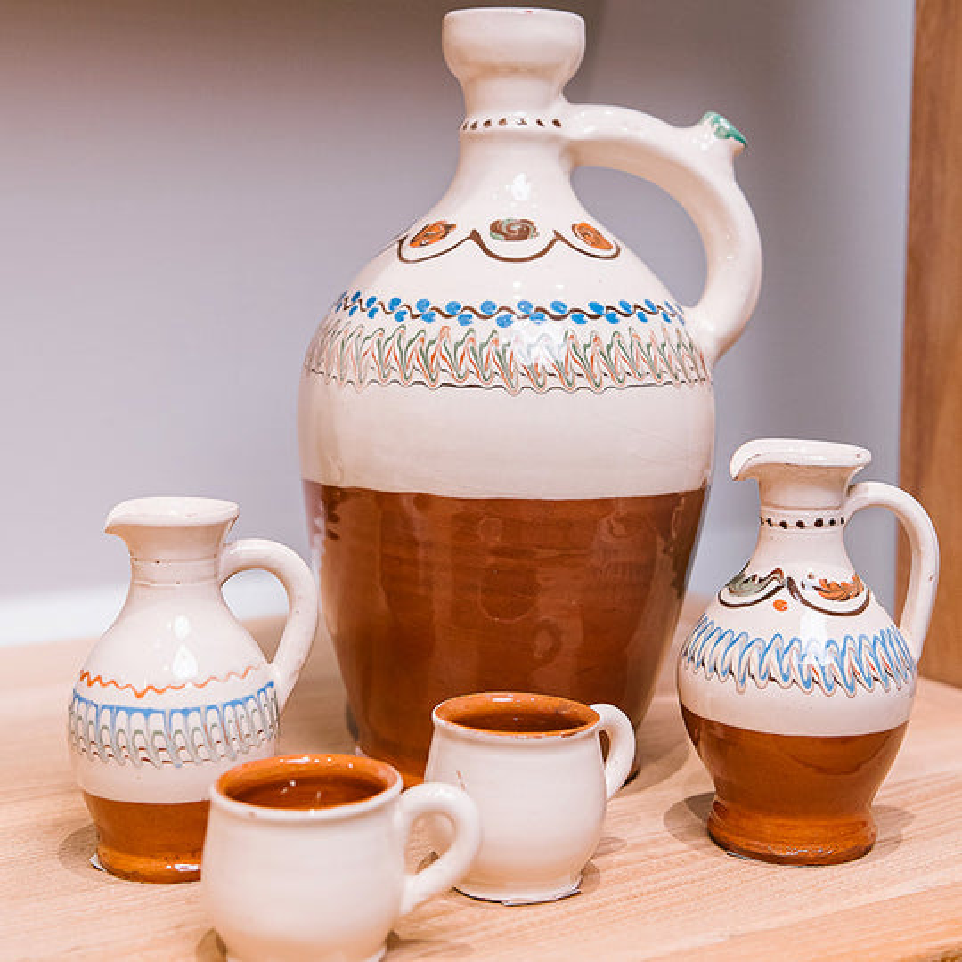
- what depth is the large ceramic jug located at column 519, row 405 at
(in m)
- 0.905 metres.
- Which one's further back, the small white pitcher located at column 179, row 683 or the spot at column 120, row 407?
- The spot at column 120, row 407.
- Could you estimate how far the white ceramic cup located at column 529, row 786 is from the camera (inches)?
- 32.1 inches.
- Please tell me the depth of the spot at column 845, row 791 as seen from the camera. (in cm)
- 86.7 centimetres.
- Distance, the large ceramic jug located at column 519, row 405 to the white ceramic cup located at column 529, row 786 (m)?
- 0.174 metres.
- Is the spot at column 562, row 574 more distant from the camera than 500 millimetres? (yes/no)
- Yes.
